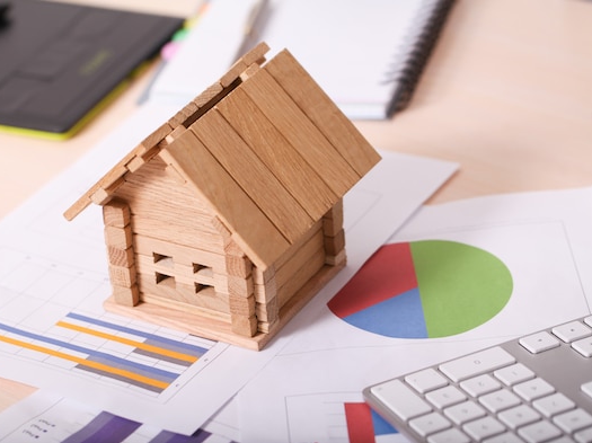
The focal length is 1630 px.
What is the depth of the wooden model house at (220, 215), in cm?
92.8
